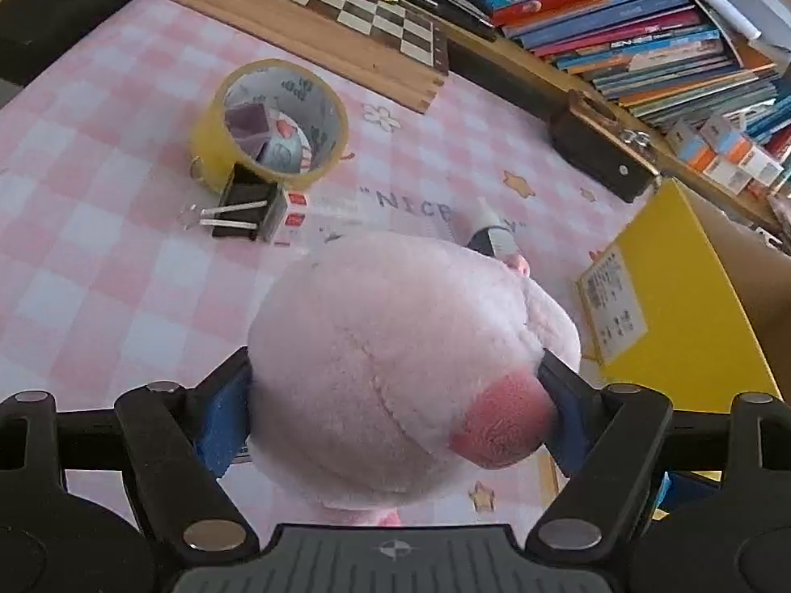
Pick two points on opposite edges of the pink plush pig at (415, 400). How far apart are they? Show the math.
Physical span ≈ 5.9 cm
Edge pixels: (409, 236), (420, 501)
Apparent span = sqrt((420 - 409)^2 + (501 - 236)^2) = 265 px
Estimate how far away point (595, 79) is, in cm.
78.6
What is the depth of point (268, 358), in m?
0.122
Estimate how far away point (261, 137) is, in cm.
34.7
